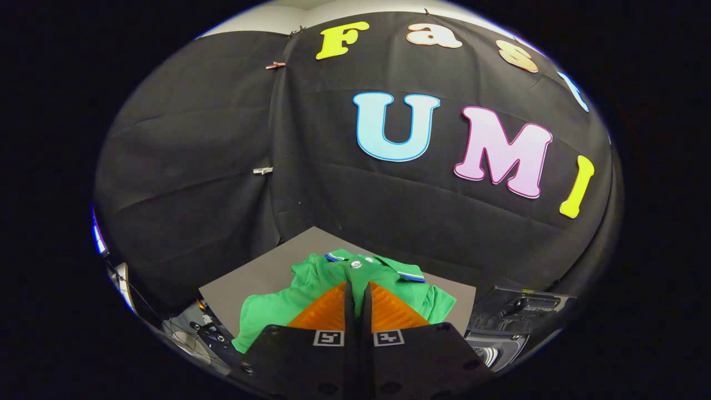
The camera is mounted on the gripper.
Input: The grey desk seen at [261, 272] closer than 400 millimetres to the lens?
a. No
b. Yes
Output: b
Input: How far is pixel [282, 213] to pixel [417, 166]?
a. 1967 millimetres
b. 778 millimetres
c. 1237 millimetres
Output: b
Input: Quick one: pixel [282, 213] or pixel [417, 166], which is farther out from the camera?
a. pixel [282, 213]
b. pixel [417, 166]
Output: a
